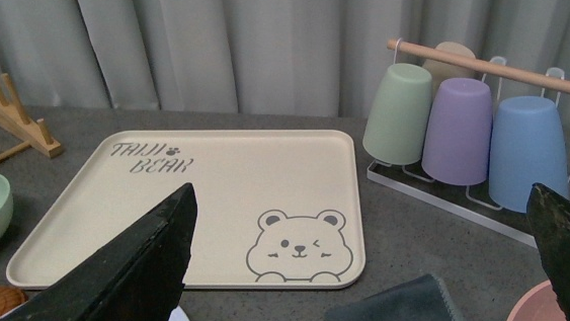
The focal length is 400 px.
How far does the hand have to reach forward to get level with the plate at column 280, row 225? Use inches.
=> 10.3 inches.
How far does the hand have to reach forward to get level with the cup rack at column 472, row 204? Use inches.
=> 11.2 inches.
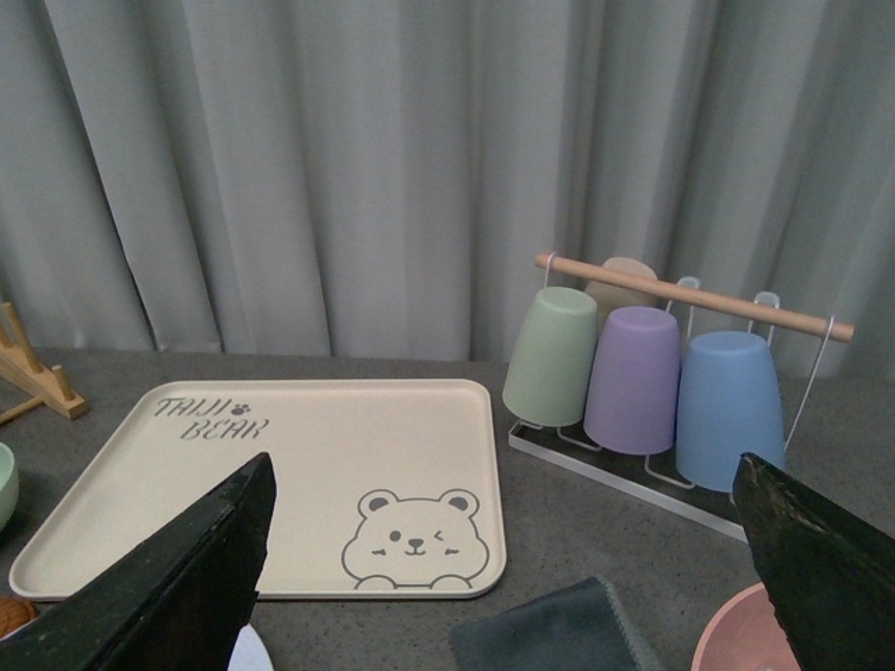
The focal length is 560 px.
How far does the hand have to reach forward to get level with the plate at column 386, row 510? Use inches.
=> 10.3 inches.
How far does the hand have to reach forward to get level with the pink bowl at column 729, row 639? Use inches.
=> 4.0 inches.
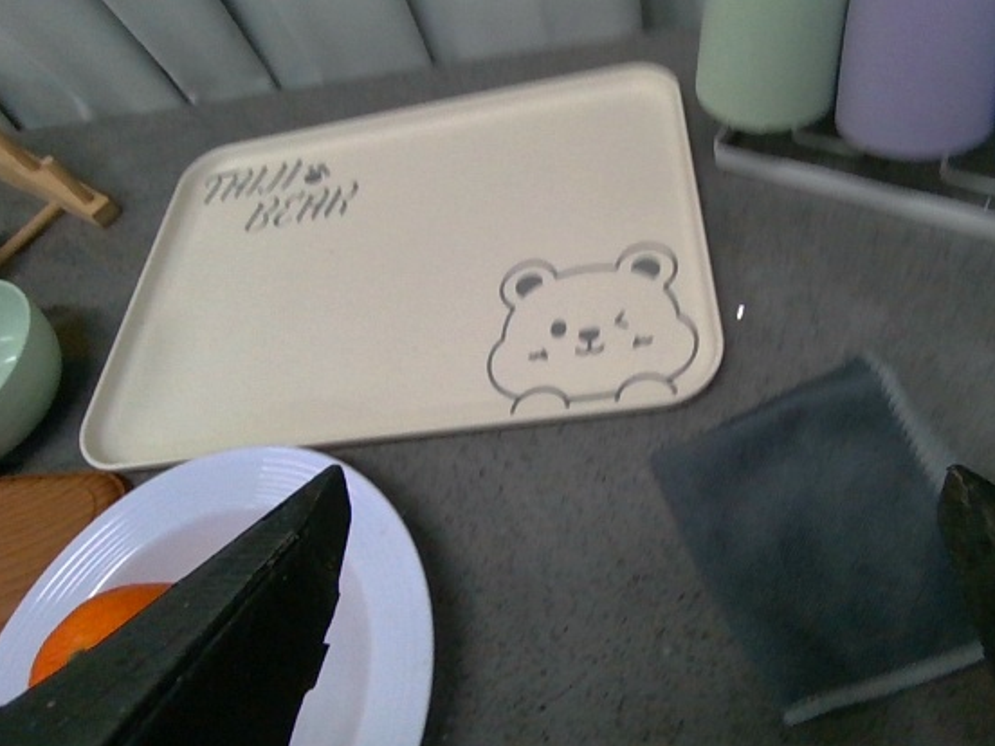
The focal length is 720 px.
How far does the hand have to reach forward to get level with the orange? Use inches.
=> 4.8 inches.
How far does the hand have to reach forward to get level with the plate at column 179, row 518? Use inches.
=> 7.4 inches.
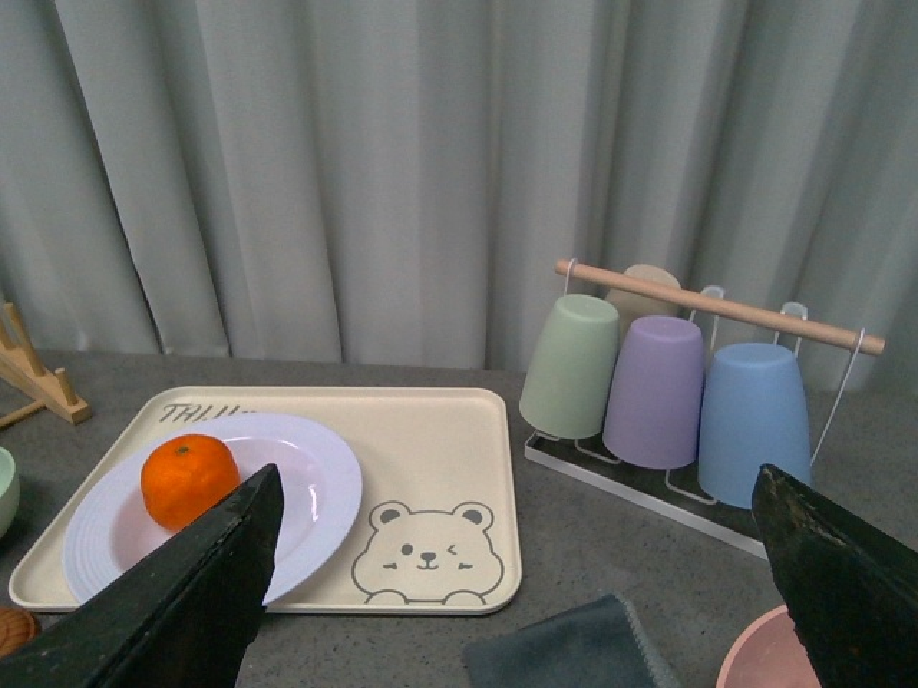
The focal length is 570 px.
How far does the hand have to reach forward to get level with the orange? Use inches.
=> 9.8 inches.
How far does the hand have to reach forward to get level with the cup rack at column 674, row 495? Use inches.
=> 11.3 inches.
